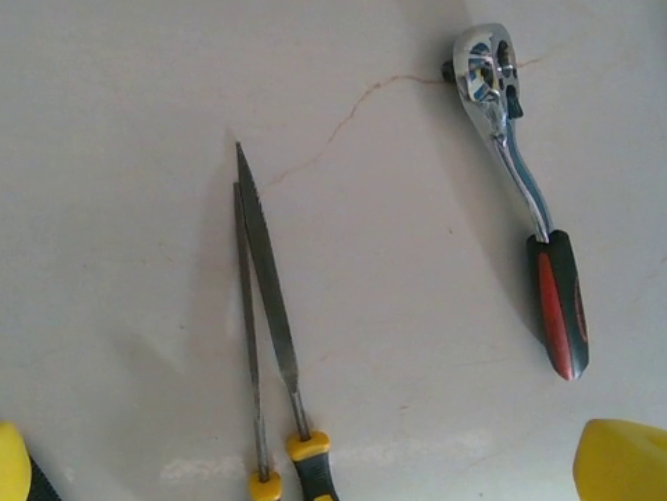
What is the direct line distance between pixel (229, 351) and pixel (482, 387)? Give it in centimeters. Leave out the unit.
11.0
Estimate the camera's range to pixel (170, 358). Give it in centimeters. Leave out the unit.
19.6
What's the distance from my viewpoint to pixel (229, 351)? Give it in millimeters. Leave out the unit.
202
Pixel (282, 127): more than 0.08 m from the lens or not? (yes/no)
yes
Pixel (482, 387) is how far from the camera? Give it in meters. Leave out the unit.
0.238
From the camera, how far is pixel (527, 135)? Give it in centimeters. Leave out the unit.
22.1
